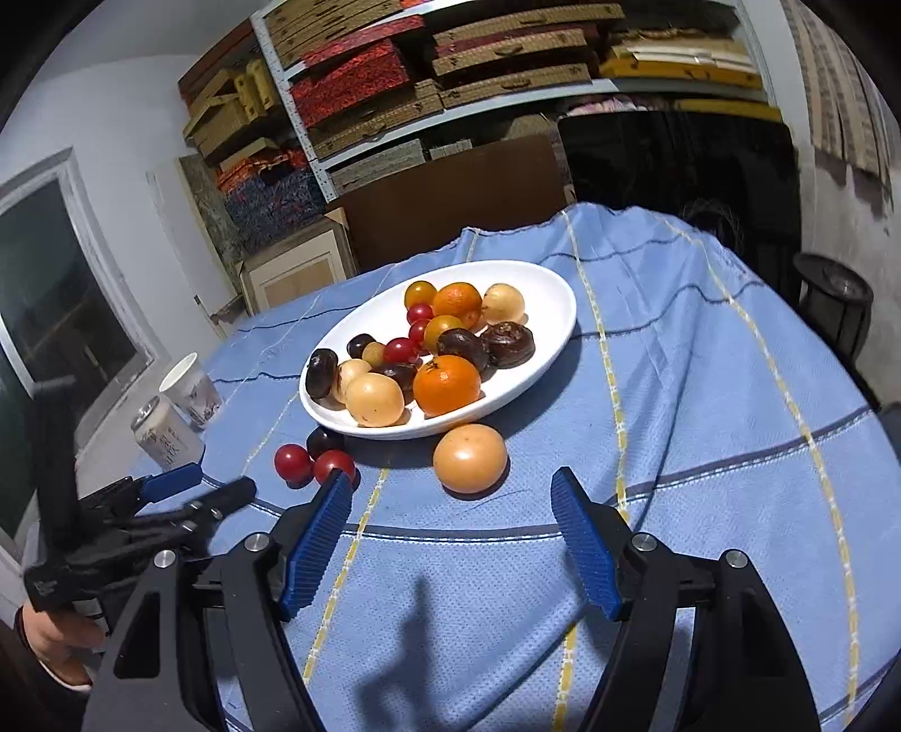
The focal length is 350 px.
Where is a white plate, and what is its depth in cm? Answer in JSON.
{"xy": [549, 298], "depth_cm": 30.1}
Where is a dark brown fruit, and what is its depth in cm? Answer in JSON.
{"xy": [511, 344], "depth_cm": 25.6}
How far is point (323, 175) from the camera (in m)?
1.155
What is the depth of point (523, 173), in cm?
102.7
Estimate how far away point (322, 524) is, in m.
0.088
